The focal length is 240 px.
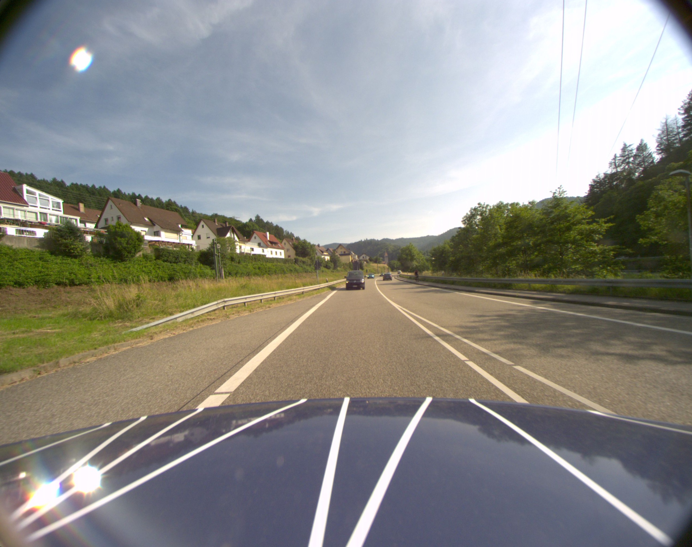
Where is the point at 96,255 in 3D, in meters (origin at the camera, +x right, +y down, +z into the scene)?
(-29.19, -2.41, 28.32)

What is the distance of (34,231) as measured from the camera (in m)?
27.4

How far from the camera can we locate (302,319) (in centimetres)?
942

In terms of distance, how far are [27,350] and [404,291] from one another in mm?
19645

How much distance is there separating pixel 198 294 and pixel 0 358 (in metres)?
7.13

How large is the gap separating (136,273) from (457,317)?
1402 inches

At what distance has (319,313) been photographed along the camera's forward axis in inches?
414

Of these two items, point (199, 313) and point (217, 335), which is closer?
point (217, 335)

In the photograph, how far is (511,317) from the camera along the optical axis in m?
8.62

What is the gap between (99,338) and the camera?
21.0 feet

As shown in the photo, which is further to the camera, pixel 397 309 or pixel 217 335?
pixel 397 309

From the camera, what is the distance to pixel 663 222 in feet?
56.9

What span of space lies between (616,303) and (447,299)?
6.77 metres

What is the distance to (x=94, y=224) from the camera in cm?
5445

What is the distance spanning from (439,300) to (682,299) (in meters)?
8.65

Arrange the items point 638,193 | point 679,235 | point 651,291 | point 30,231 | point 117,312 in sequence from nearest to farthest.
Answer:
point 117,312
point 651,291
point 679,235
point 30,231
point 638,193

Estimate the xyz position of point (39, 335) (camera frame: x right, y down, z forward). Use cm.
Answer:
(-809, 154, 638)

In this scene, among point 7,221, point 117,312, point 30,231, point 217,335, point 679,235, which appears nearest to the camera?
point 217,335

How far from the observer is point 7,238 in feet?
73.9

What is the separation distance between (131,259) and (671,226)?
162 feet

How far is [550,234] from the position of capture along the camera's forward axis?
1994 centimetres

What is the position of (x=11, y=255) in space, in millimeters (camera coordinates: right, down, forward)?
(-29117, -1789, 21084)

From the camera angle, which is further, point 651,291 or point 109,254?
point 109,254
